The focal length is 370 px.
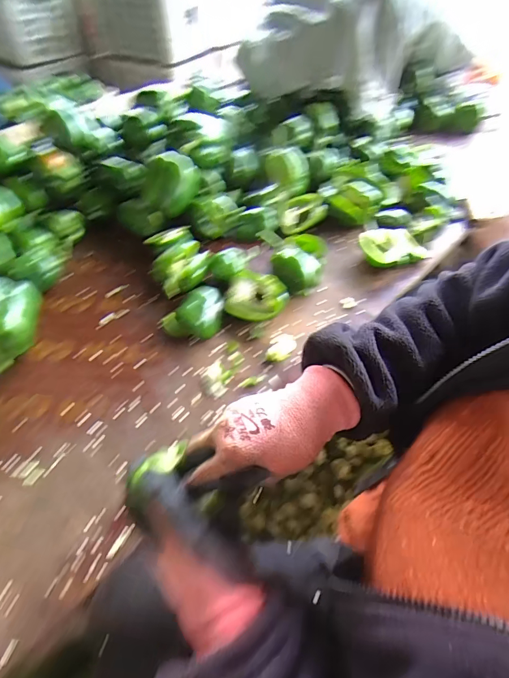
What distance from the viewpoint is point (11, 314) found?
0.510 m

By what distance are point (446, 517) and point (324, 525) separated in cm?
47.8

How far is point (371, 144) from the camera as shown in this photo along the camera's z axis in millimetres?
808

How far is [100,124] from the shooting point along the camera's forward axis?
2.406 feet

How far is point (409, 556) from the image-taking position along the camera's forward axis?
230mm

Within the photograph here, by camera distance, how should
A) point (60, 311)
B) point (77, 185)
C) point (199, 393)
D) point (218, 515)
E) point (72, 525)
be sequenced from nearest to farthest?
point (218, 515) < point (72, 525) < point (199, 393) < point (60, 311) < point (77, 185)

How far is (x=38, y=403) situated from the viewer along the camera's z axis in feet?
1.697

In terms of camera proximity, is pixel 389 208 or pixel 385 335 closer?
pixel 385 335

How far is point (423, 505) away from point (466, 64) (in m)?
1.040

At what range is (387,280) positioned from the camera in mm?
667

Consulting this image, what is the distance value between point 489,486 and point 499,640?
0.269 feet

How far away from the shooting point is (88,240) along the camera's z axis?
71.3 cm

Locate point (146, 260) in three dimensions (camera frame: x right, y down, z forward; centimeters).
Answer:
(-20.1, -14.5, 69.3)

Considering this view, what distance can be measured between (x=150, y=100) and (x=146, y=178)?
283 millimetres

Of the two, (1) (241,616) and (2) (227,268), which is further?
(2) (227,268)

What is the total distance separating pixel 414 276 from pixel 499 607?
0.566 m

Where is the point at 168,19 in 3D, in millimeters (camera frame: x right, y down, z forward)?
(-301, -1115, 1303)

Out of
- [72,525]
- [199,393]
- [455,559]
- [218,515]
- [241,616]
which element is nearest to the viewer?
[455,559]

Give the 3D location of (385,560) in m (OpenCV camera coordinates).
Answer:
(0.084, 0.142, 0.240)

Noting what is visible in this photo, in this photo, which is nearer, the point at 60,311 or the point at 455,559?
the point at 455,559

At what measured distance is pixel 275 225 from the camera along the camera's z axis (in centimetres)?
74.3

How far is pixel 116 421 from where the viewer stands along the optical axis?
0.507m

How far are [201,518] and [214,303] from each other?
1.220ft
